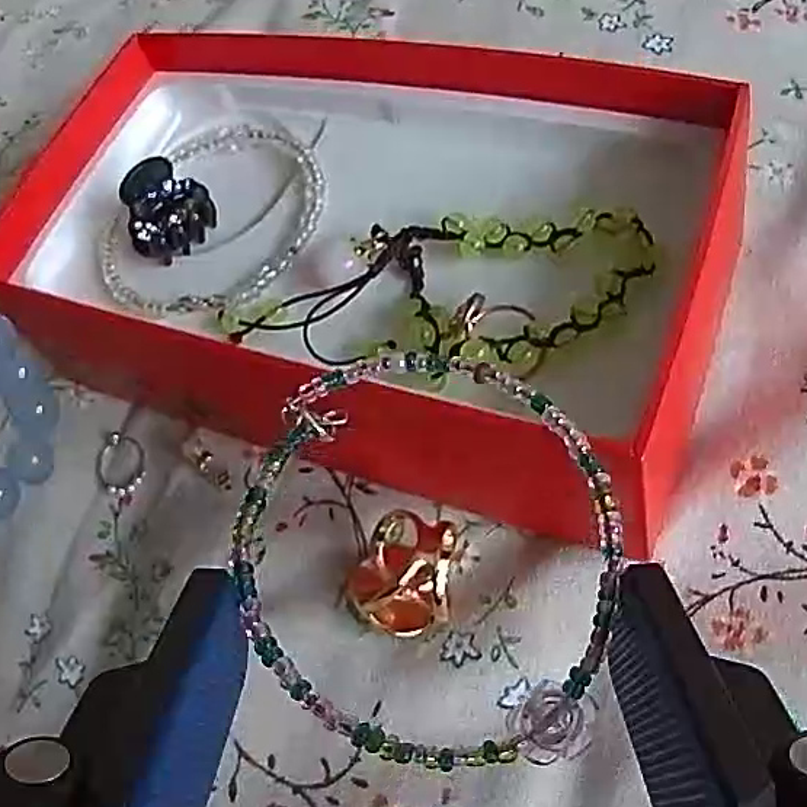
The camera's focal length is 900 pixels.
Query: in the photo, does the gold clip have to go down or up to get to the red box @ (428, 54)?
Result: up
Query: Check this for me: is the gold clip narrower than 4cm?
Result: yes
